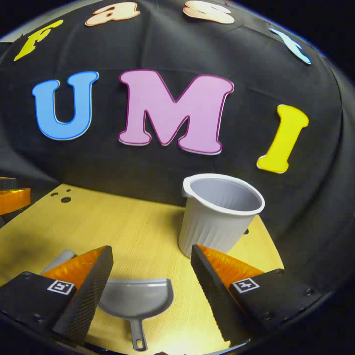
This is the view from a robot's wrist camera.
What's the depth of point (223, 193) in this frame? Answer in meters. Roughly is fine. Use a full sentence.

In this image, the depth of point (223, 193) is roughly 0.53 m.

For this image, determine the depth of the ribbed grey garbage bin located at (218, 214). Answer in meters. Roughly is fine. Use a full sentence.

Measured from the camera, the ribbed grey garbage bin located at (218, 214) is 0.32 m away.

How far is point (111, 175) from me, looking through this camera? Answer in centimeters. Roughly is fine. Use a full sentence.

From the viewpoint of this photo, point (111, 175) is 58 cm away.

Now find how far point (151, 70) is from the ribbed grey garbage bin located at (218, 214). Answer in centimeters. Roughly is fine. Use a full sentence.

The real-world distance between the ribbed grey garbage bin located at (218, 214) and point (151, 70) is approximately 45 cm.

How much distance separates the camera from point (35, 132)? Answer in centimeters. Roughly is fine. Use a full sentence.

In this image, the depth of point (35, 132) is roughly 42 cm.

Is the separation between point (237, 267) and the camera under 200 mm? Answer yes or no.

yes

